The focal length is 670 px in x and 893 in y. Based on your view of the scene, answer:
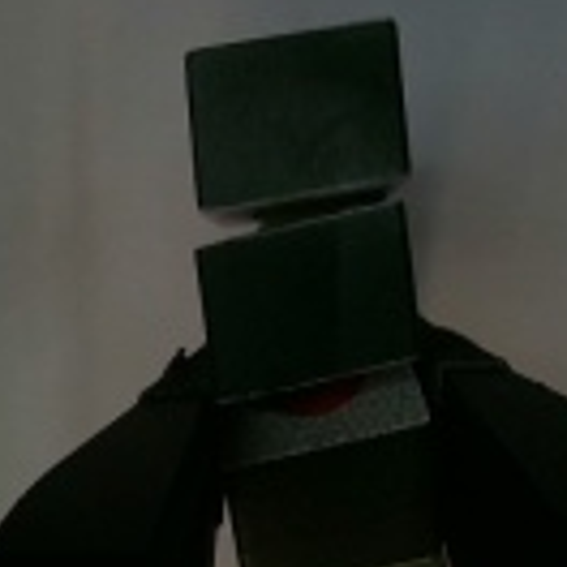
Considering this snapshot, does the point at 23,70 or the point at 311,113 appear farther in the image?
the point at 23,70

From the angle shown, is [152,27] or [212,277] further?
[152,27]

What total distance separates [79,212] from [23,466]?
0.226 feet

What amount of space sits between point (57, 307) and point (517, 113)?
146 mm

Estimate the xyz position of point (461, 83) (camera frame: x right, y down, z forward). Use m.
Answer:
(0.049, -0.041, 0.184)

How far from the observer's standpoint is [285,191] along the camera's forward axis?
0.10 metres

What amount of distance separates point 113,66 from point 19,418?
0.09 meters

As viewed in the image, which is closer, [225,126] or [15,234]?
[225,126]

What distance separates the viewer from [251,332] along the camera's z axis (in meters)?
0.10

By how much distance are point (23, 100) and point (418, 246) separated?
0.13m

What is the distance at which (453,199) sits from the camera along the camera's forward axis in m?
0.19

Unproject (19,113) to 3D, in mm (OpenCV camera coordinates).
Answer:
(-83, -40, 210)

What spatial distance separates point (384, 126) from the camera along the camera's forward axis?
102 mm

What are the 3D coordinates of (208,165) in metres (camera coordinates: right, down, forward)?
(-0.011, -0.014, 0.103)

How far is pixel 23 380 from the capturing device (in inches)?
8.72

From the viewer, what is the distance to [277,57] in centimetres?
10.2

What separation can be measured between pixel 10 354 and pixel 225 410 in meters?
0.14

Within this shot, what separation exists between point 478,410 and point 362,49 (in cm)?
4.4

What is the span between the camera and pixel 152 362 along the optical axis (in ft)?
0.69

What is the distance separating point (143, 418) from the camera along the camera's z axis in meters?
0.10

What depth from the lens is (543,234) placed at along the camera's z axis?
0.606 ft
